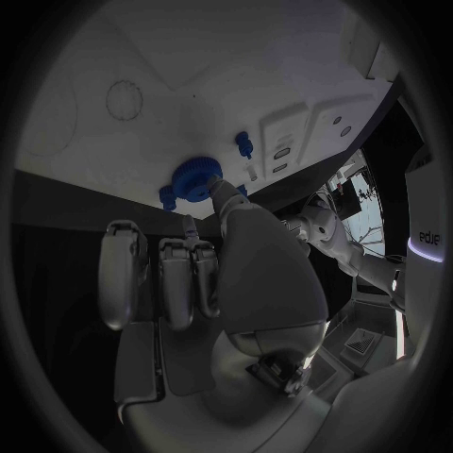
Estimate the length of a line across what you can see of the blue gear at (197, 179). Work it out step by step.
True size ≈ 4.6 cm
Edge pixels: (197, 158), (197, 201)
Apparent size = 201 - 158 = 43 px
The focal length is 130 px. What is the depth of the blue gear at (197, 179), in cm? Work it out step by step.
Distance from the camera = focal length · true size / apparent size = 130 · 4.6 / 43 = 13.9 cm
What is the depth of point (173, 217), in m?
0.239
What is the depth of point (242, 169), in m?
0.171
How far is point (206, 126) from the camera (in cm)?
9.2
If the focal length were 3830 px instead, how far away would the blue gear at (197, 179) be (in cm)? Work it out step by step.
Distance from the camera = focal length · true size / apparent size = 3830 · 4.6 / 43 = 409.7 cm
